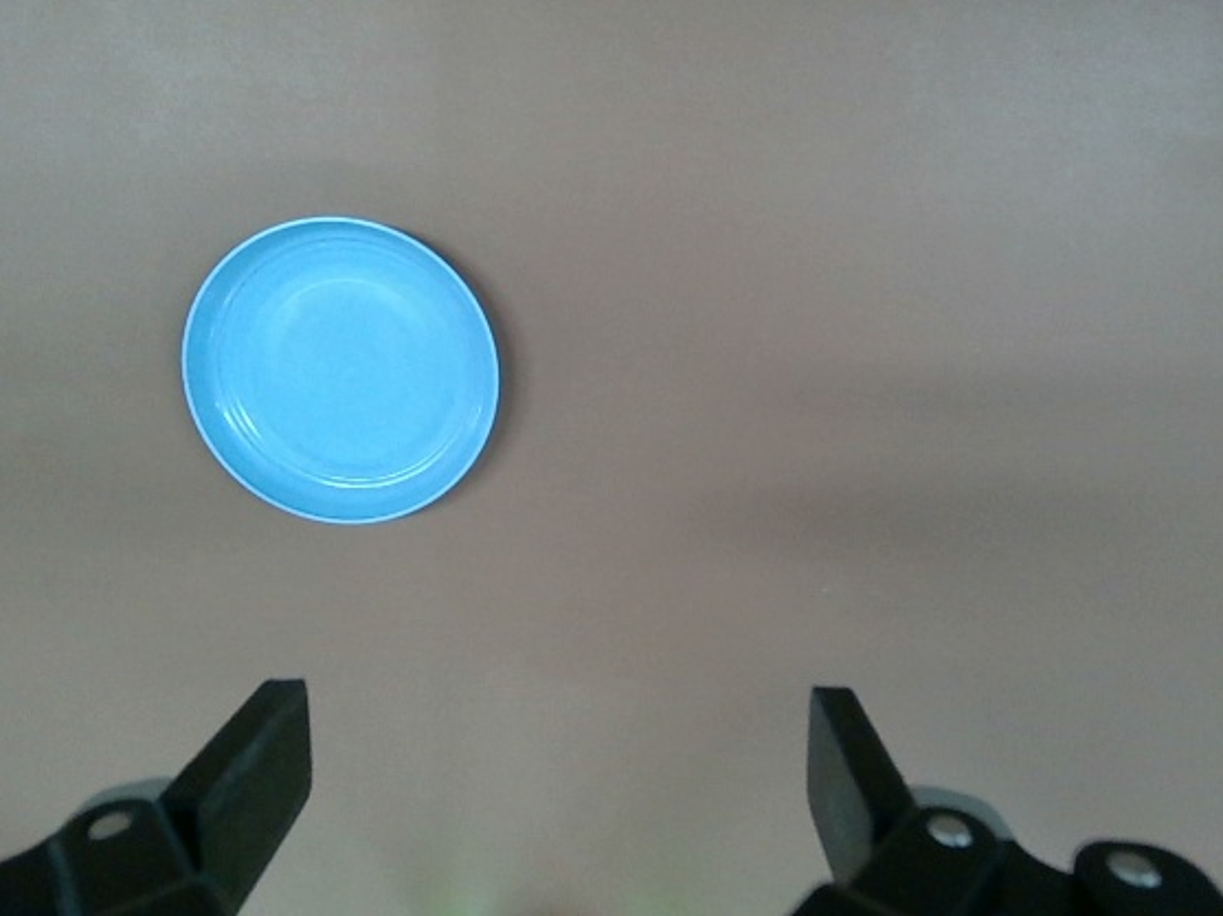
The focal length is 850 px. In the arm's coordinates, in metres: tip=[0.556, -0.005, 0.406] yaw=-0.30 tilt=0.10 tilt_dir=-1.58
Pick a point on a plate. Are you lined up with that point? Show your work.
Plate: at (341, 365)
Going straight down, the gripper lands at: (582, 353)
Gap right in the image ≈ -0.156 m
Gap up in the image ≈ -0.003 m
Image right, in the arm's axes = (cos(yaw), sin(yaw)) = (cos(-0.30), sin(-0.30)) = (0.955, -0.296)
Image up, in the arm's axes = (-sin(yaw), cos(yaw)) = (0.296, 0.955)
Move = gap right × image right + gap up × image up = -0.156 × (0.955, -0.296) + (-0.003) × (0.296, 0.955) = (-0.150, 0.043) m
New position = tip + move = (0.556, -0.005) + (-0.150, 0.043) = (0.406, 0.038) m
Length of the move = √((-0.150)² + 0.043²) = 0.156 m
Lined up (within 0.02 m)? 0.156 ≥ 0.02, so no
